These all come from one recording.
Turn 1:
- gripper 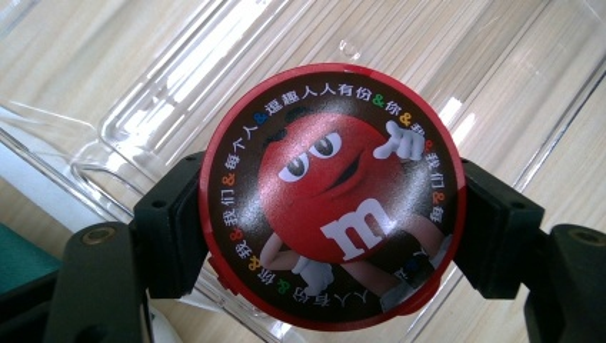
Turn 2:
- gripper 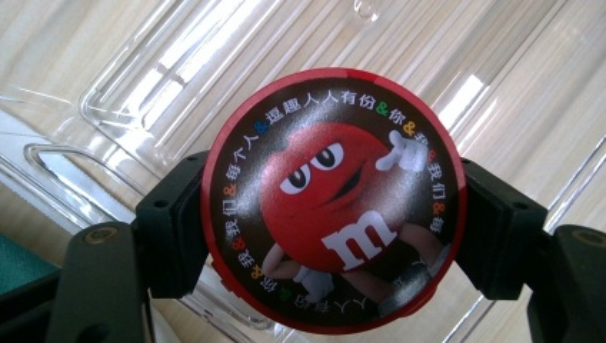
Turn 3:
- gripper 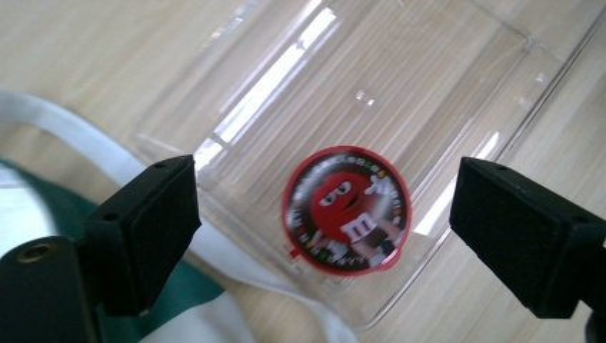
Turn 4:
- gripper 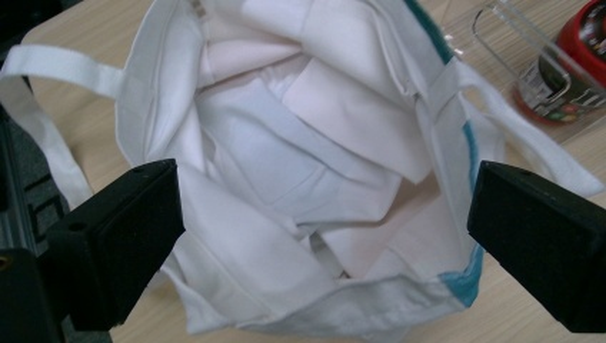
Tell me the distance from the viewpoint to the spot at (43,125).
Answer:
Approximately 0.297 m
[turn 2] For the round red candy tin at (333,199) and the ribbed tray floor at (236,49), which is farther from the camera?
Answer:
The ribbed tray floor
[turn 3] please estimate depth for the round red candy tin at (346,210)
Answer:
Approximately 0.155 m
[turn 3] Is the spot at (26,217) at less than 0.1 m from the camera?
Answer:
No
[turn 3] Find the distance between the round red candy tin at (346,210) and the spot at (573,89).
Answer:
Approximately 0.229 m
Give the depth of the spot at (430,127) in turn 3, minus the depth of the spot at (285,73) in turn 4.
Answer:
-0.062 m
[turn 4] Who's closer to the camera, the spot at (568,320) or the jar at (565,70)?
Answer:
The spot at (568,320)
